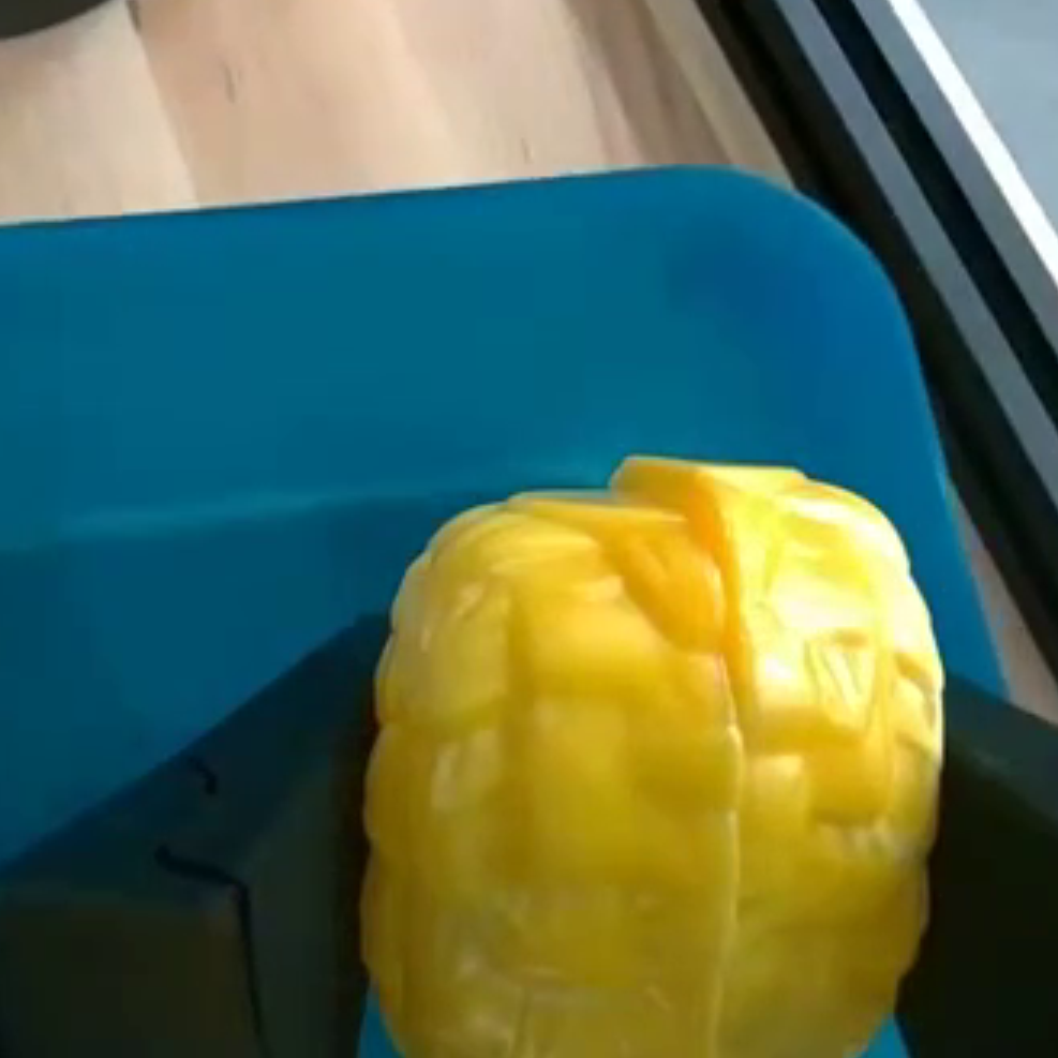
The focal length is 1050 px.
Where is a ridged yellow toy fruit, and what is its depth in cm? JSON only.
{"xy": [657, 754], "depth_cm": 7.1}
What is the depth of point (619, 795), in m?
0.071
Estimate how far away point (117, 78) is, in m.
0.172
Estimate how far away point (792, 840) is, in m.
0.072
